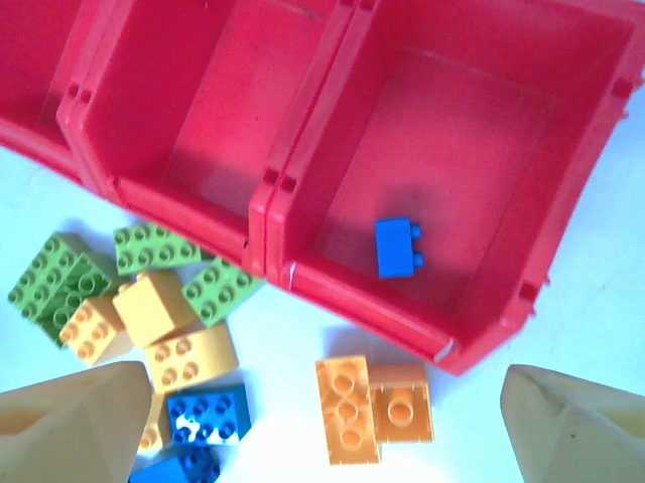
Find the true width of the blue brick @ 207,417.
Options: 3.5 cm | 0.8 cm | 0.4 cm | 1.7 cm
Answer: 3.5 cm
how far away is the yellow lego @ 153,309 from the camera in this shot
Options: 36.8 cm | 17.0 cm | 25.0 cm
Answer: 25.0 cm
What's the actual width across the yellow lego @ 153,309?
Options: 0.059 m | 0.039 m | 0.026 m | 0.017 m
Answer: 0.039 m
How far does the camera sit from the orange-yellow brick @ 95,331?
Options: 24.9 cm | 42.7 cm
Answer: 24.9 cm
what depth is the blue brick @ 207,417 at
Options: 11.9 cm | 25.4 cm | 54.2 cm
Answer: 25.4 cm
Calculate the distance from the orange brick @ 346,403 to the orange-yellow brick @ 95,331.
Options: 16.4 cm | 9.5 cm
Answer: 16.4 cm
